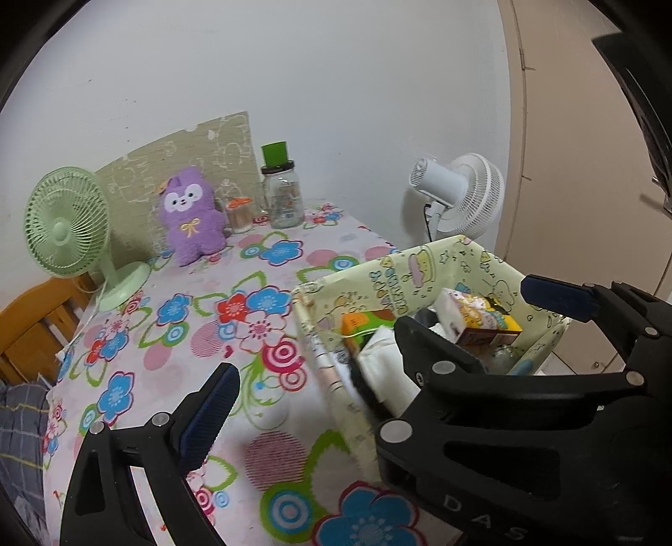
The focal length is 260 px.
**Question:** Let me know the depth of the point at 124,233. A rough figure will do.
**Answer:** 0.49 metres.

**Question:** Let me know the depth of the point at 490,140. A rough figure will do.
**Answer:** 0.81 metres.

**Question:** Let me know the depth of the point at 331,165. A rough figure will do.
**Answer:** 0.65 metres.

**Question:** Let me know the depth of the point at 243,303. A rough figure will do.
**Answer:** 0.36 metres.

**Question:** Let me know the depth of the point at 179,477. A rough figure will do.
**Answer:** 0.04 metres.

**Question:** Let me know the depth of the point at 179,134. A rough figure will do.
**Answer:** 0.44 metres.

